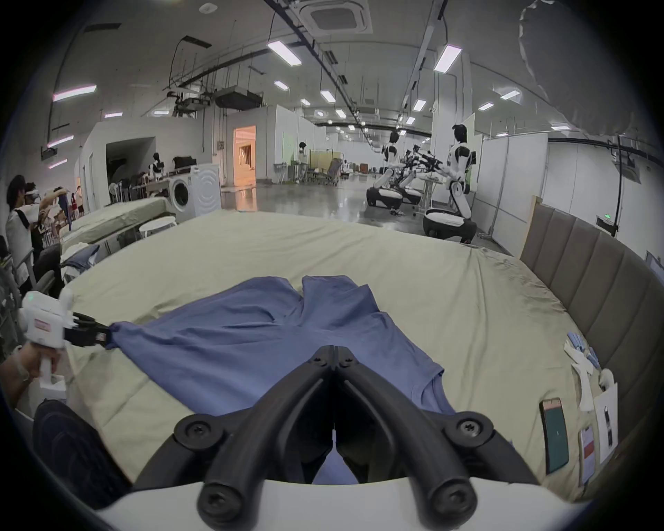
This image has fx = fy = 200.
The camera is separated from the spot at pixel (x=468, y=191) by 2.05 meters.
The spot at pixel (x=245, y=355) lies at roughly 0.29 meters from the camera.
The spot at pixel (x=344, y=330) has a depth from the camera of 0.36 meters.
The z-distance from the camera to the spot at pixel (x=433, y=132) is 4.48 meters.
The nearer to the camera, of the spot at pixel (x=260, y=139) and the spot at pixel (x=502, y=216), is the spot at pixel (x=502, y=216).
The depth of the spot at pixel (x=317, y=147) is 7.01 meters.
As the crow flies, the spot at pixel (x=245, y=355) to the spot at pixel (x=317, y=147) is 8.35 meters.
